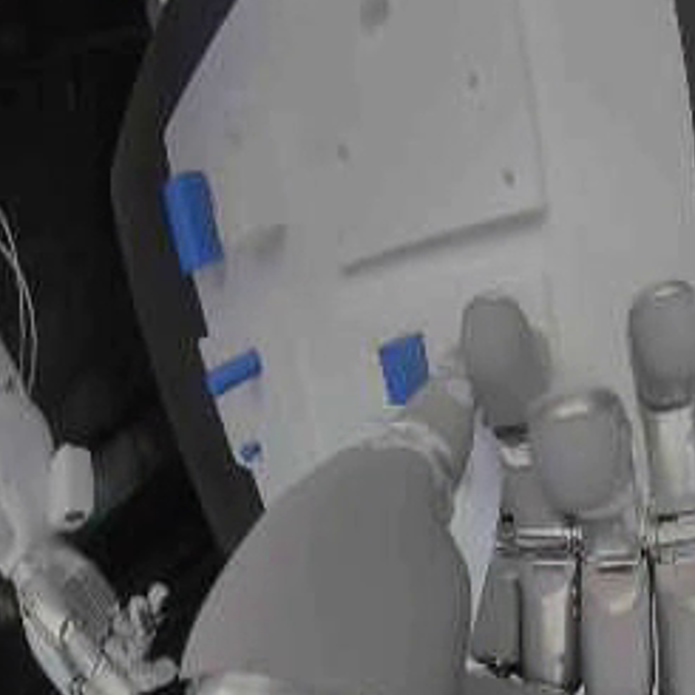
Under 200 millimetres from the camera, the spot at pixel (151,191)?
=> no
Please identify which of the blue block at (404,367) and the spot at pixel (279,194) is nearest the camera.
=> The blue block at (404,367), I think.
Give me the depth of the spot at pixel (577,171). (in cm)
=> I'd say 10.6 centimetres.
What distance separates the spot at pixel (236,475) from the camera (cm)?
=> 44.9 centimetres.
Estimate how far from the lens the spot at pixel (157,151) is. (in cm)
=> 39.6 centimetres or so.
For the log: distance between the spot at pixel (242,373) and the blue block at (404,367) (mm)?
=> Around 142 millimetres, point to point.
